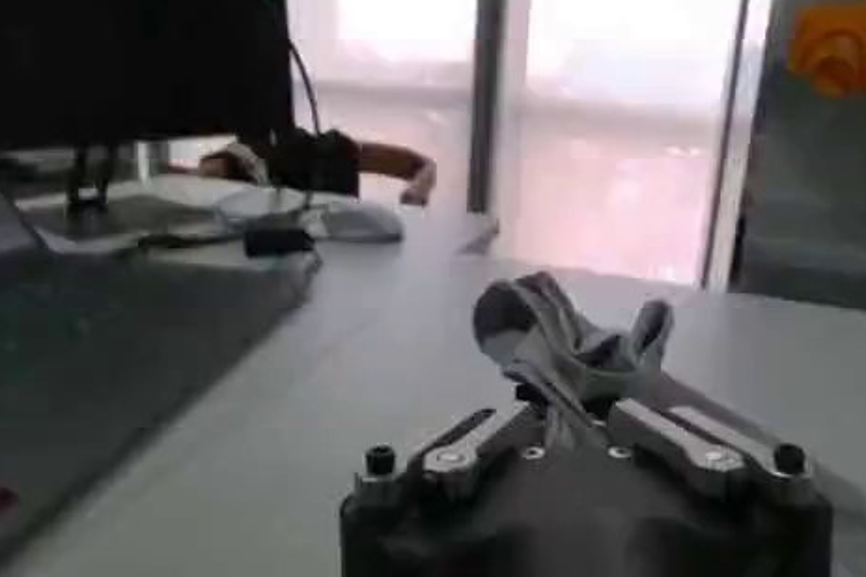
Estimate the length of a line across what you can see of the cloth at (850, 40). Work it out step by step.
Real span ≈ 15.1 cm
Edge pixels: (850, 2), (850, 94)
Span in pixels = 94 - 2 = 92 px
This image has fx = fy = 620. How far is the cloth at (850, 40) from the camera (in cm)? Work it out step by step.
Distance from the camera = focal length × real span / span in pixels = 620 × 15.1 / 92 = 101.8 cm
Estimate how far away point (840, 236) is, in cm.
120.5
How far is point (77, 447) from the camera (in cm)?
30.9
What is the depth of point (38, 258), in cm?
53.3
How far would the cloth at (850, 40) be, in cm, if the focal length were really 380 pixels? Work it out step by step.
Distance from the camera = focal length × real span / span in pixels = 380 × 15.1 / 92 = 62.4 cm
